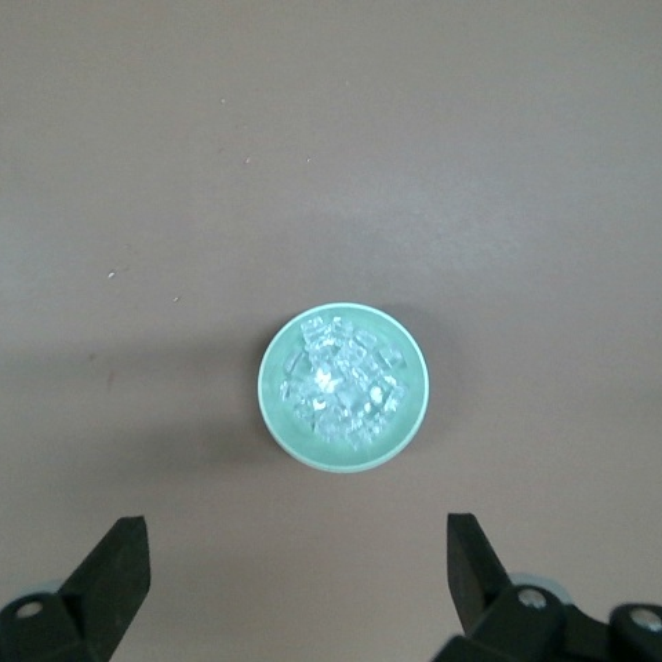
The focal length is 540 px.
(1) Determine the axial distance between the fingertips and the bowl at column 344, row 392. Use inches. Roughly is fine.
Solution: Approximately 11 inches.
(2) left shift needed to align gripper with the bowl at column 344, row 392?
Solution: No.
